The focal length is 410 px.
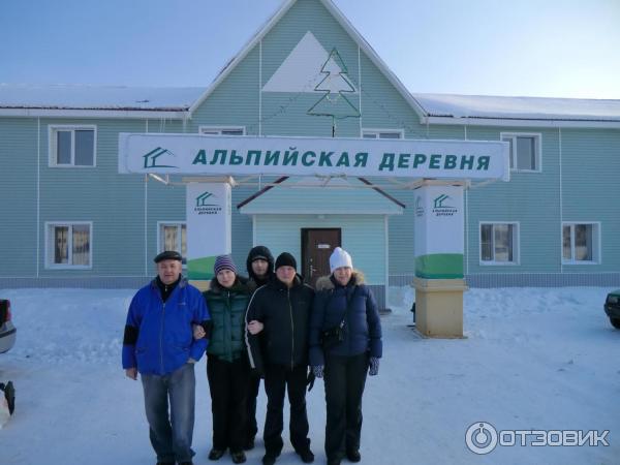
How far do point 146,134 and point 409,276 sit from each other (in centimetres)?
1013

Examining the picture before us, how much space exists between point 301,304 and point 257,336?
46 centimetres

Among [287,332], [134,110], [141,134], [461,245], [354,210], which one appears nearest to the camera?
[287,332]

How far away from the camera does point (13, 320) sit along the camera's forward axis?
9102mm

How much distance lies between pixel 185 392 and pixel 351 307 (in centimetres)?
154

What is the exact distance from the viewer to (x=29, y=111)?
13.2 metres

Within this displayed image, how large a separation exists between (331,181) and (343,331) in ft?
23.0

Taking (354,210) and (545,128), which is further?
(545,128)

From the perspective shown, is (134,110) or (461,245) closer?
(461,245)

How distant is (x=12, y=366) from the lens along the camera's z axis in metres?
6.29

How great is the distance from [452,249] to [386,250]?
9.66ft

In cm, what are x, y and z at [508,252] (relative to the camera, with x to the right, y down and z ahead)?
(727, 74, 1509)

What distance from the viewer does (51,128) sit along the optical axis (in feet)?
44.5

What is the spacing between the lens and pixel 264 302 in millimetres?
3531

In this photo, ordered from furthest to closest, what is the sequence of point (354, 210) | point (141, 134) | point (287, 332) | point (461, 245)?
point (354, 210)
point (461, 245)
point (141, 134)
point (287, 332)

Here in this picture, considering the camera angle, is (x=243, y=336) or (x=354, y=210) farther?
(x=354, y=210)

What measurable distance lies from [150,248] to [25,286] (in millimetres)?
4132

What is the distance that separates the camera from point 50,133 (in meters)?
13.6

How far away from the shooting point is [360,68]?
47.5 feet

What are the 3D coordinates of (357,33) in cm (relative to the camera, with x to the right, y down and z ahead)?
(163, -690, 1432)

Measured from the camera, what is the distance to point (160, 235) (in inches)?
545

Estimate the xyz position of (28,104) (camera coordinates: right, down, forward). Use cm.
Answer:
(-903, -409, 1323)

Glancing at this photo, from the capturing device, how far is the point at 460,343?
764 cm
